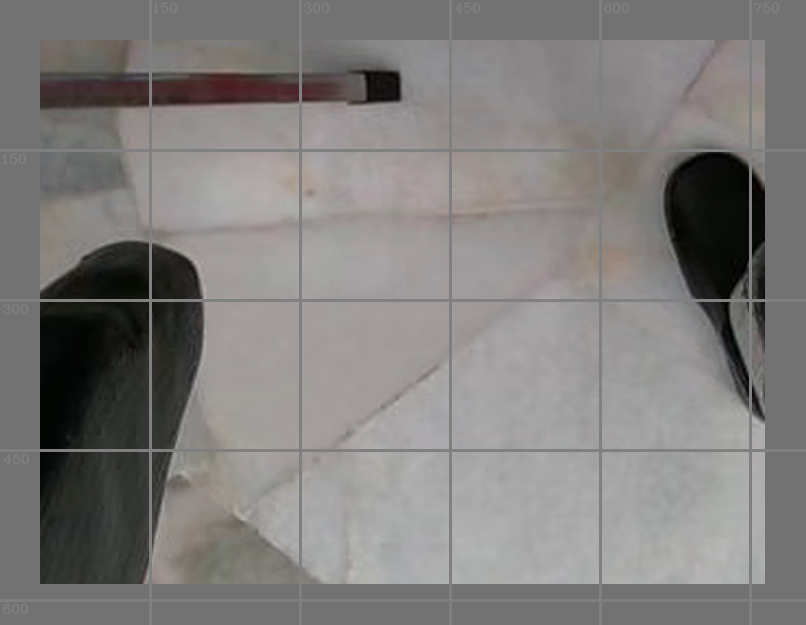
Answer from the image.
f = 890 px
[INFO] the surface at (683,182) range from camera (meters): 0.59
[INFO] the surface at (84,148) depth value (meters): 0.68
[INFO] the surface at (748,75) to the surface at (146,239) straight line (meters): 0.46
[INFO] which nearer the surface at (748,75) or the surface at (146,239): surface at (748,75)
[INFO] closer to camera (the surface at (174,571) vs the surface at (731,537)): surface at (731,537)
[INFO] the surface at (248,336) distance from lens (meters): 0.69
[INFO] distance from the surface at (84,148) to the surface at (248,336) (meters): 0.19
